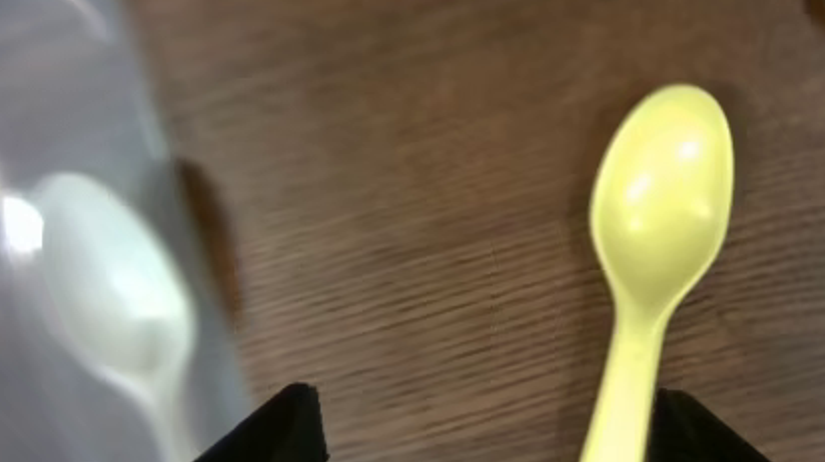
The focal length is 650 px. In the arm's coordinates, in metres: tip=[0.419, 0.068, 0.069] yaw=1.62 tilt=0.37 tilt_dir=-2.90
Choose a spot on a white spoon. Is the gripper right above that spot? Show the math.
White spoon: at (119, 313)
Going straight down, the gripper lands at: (507, 288)
Offset right in the image: about -0.112 m
Offset up in the image: about -0.010 m
Image right, in the arm's axes = (cos(yaw), sin(yaw)) = (cos(1.62), sin(1.62)) = (-0.049, 0.999)
Image up, in the arm's axes = (-sin(yaw), cos(yaw)) = (-0.999, -0.049)
Move = offset right * image right + offset up * image up = -0.112 * (-0.049, 0.999) + (-0.010) * (-0.999, -0.049) = (0.015, -0.111) m
Goal = tip + move = (0.419, 0.068) + (0.015, -0.111) = (0.434, -0.043) m
Length of the move = sqrt(0.015^2 + (-0.111)^2) = 0.112 m
Lined up (within 0.02 m)? 0.112 >= 0.02, so no
